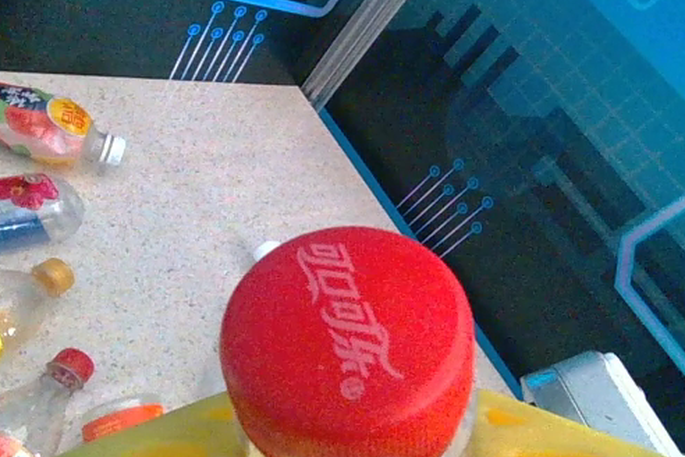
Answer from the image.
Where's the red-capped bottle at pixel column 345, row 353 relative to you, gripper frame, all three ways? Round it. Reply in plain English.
I'd say 0 centimetres to the left, 3 centimetres up and 2 centimetres back.
